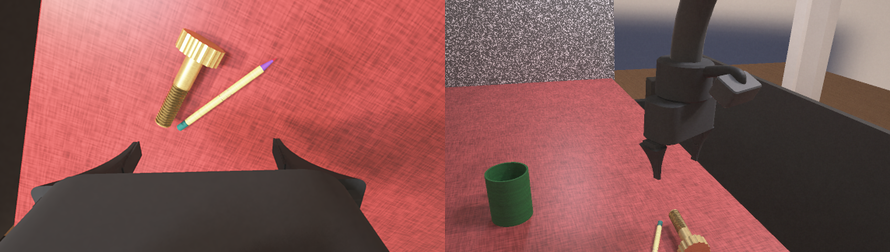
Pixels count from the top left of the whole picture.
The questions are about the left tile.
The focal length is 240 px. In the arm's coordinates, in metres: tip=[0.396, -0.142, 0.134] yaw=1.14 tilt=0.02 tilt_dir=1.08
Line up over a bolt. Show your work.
Bolt: pixel (188, 72)
Going straight down, the gripper lands at: (210, 78)
Error right in the picture: about -0.022 m
Error up in the picture: about 0.016 m
Picture right, in the arm's axes = (cos(yaw), sin(yaw)) = (cos(1.14), sin(1.14)) = (0.418, 0.909)
Picture up, in the arm's axes = (-sin(yaw), cos(yaw)) = (-0.909, 0.418)
Move = error right * picture right + error up * picture up = -0.022 * (0.418, 0.909) + 0.016 * (-0.909, 0.418) = (-0.024, -0.013) m
Target = tip + move = (0.396, -0.142) + (-0.024, -0.013) = (0.372, -0.155) m
Length of the move = sqrt((-0.024)^2 + (-0.013)^2) = 0.027 m
Lined up to begin with (within 0.02 m)? 0.027 >= 0.02, so no
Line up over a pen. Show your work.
Pen: pixel (224, 95)
Going straight down, the gripper lands at: (210, 78)
Error right in the picture: about 0.016 m
Error up in the picture: about -0.018 m
Picture right, in the arm's axes = (cos(yaw), sin(yaw)) = (cos(1.14), sin(1.14)) = (0.418, 0.909)
Picture up, in the arm's axes = (-sin(yaw), cos(yaw)) = (-0.909, 0.418)
Move = error right * picture right + error up * picture up = 0.016 * (0.418, 0.909) + (-0.018) * (-0.909, 0.418) = (0.023, 0.007) m
Target = tip + move = (0.396, -0.142) + (0.023, 0.007) = (0.419, -0.135) m
Length of the move = sqrt(0.023^2 + 0.007^2) = 0.024 m
Lined up to begin with (within 0.02 m)? 0.024 >= 0.02, so no
